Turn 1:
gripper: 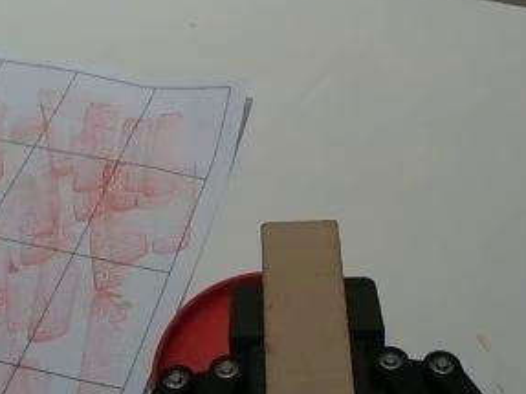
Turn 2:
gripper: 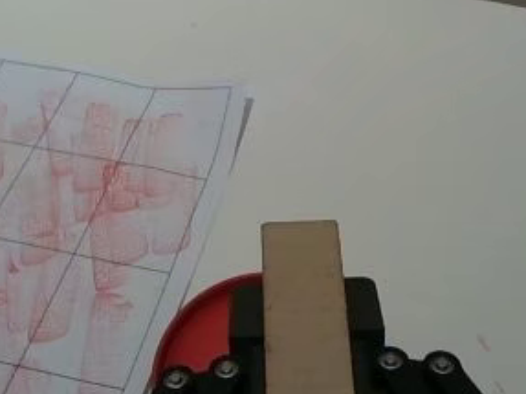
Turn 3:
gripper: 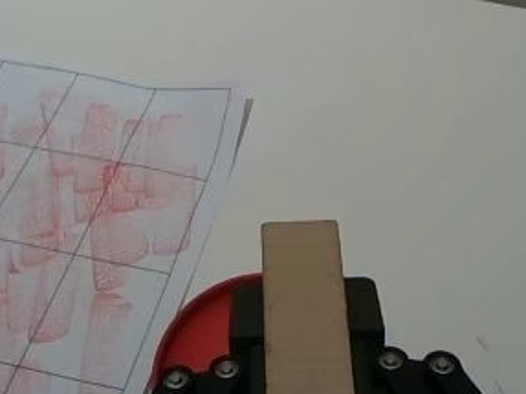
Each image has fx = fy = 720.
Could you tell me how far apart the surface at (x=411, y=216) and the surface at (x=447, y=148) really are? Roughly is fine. about 3 cm
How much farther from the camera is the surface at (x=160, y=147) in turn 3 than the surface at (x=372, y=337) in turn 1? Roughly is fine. 11 cm
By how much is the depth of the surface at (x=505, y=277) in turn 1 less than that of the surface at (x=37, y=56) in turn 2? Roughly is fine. 6 cm
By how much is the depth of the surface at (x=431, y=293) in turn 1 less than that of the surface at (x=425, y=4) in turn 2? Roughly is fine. 6 cm
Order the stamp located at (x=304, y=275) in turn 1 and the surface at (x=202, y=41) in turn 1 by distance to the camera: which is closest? the stamp located at (x=304, y=275) in turn 1
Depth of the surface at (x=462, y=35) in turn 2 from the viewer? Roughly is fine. about 29 cm
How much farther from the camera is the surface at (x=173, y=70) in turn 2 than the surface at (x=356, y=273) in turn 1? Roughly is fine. 5 cm
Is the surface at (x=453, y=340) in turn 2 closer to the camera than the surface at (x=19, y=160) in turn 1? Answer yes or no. yes
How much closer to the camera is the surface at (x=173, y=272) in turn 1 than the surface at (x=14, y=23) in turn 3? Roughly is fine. 6 cm
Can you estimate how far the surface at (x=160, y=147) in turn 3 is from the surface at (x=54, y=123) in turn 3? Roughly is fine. about 4 cm
